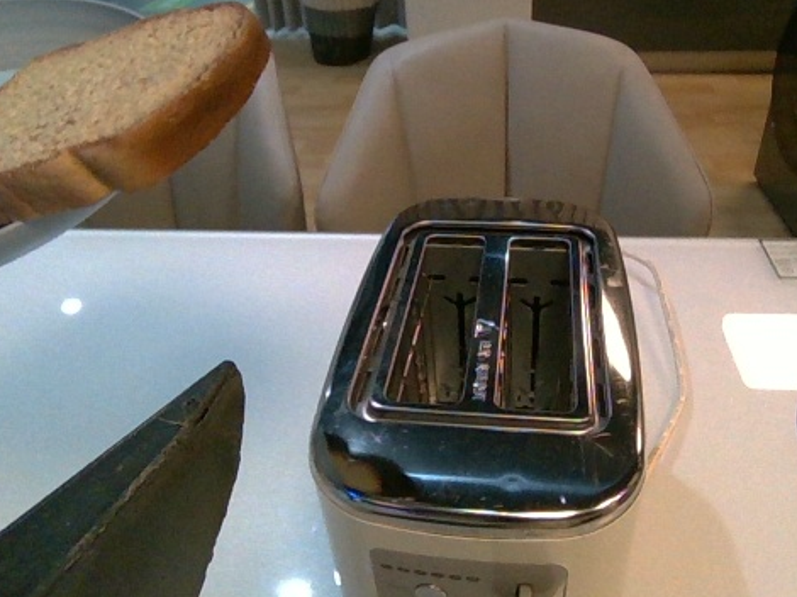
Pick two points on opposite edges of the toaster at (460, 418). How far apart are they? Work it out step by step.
Physical span ≈ 14.7 cm
Endpoints: (316, 418), (641, 418)
Span in pixels = 641 − 316 = 325 px
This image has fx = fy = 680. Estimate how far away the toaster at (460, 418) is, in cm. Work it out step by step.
Distance from the camera = focal length × physical span / span in pixels = 680 × 14.7 / 325 = 30.8 cm
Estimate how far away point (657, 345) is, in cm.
61.7
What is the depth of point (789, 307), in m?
0.66
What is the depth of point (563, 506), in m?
0.27
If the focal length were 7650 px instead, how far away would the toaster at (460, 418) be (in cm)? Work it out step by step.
Distance from the camera = focal length × physical span / span in pixels = 7650 × 14.7 / 325 = 346.0 cm
